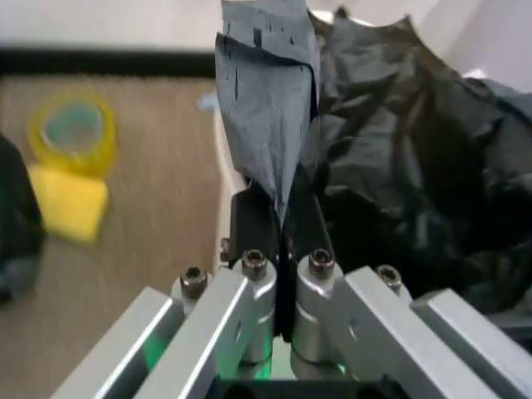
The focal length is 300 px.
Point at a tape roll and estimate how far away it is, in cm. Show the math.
Location: (72, 130)
Edge pixels: (71, 92), (71, 171)
Size in pixels = 171 − 92 = 79 px
True size ≈ 11.5 cm
Depth = focal length × true size / size in pixels = 300 × 11.5 / 79 = 43.7 cm
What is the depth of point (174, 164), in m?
0.516
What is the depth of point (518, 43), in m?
0.608
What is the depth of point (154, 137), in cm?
53.2
